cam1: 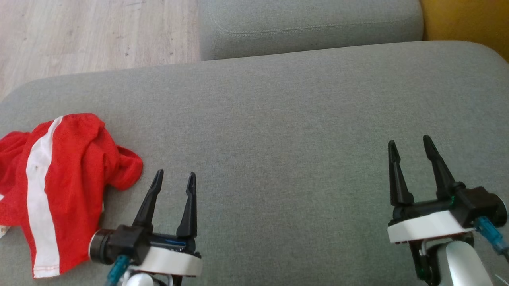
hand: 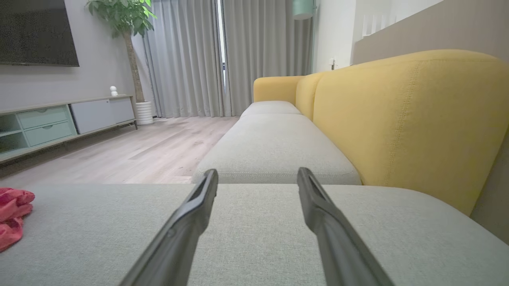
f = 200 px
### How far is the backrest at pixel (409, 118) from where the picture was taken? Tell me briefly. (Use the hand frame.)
The camera is 48.5cm from the backrest at pixel (409, 118).

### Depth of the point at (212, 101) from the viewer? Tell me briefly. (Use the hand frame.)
Estimated at 363.5cm.

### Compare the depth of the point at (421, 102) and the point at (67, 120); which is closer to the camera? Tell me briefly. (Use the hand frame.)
The point at (421, 102) is the nearer one.

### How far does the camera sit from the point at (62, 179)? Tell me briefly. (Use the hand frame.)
Close to 136.7cm.

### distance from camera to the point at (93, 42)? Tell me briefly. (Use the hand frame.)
Approximately 245.6cm.

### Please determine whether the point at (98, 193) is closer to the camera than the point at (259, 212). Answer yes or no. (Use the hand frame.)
no

